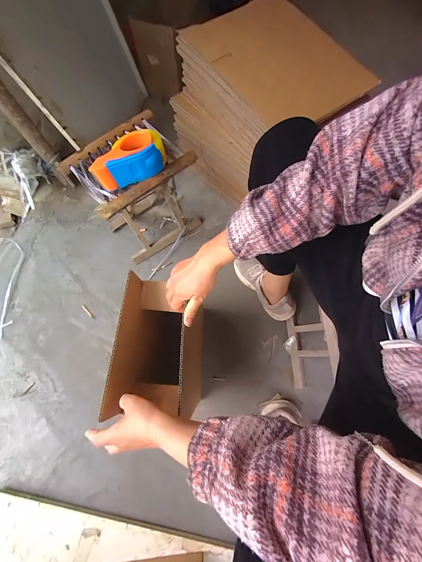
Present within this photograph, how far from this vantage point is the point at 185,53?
51.1 centimetres

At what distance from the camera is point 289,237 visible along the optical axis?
11.37 inches

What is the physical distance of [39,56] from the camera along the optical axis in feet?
2.365

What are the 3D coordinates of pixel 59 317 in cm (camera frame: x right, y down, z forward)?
(-47.7, 11.5, 66.3)

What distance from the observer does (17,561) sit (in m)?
0.460

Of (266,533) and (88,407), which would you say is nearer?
(266,533)

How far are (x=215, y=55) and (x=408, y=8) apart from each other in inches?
61.98

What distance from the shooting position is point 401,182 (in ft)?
0.700

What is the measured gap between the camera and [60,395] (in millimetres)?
590

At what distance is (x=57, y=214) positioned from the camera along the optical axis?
77.7 centimetres

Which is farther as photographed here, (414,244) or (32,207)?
(32,207)

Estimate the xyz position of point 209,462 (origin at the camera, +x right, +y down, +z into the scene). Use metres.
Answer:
(-0.001, 0.193, 0.224)

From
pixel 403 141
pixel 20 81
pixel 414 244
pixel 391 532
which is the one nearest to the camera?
pixel 391 532

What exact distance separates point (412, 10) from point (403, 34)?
92 mm

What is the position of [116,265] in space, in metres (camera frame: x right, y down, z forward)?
(-0.322, -0.051, 0.716)

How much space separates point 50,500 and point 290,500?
653mm

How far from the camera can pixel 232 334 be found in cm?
65.7

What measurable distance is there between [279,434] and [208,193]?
0.778 m

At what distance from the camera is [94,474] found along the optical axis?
0.526 meters

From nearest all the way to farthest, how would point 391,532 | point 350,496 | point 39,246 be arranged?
point 391,532 → point 350,496 → point 39,246

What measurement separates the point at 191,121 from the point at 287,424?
0.788 m

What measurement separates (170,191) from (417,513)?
0.893 metres

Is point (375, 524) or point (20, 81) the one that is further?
point (20, 81)
